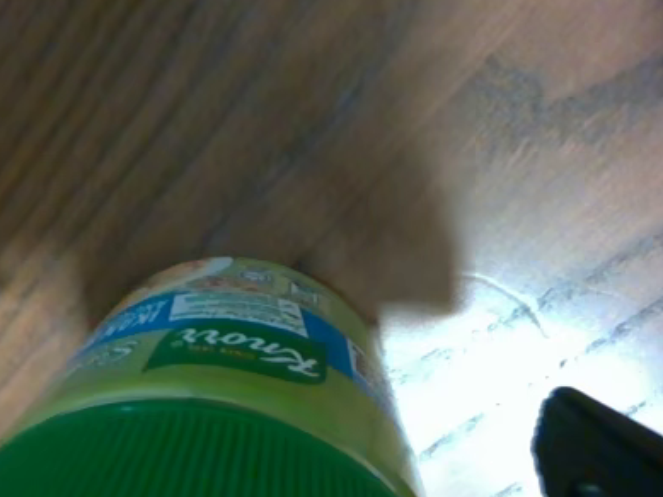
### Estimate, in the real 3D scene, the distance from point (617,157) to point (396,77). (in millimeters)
47

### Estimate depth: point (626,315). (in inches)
5.0

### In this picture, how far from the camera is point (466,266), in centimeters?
12.3

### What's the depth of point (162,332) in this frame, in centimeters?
8.4

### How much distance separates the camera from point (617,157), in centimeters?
11.9

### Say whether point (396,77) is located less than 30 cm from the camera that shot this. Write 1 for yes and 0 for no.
1

